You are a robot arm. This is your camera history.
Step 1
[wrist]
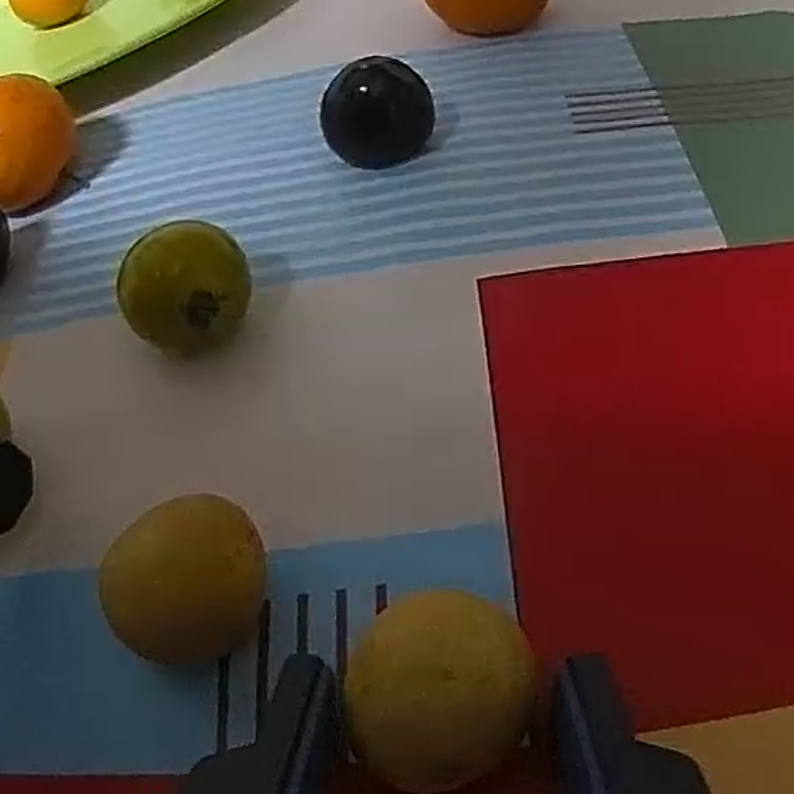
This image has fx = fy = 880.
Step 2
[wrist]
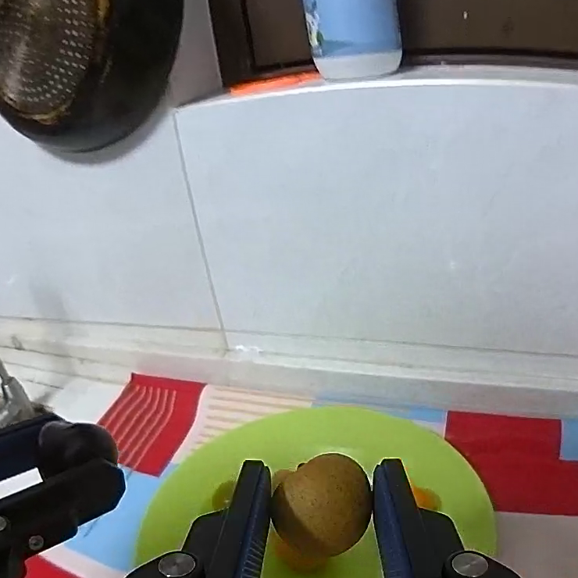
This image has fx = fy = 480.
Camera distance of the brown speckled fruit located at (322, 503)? Around 11.1 cm.
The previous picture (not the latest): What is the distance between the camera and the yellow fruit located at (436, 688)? Around 10.5 cm.
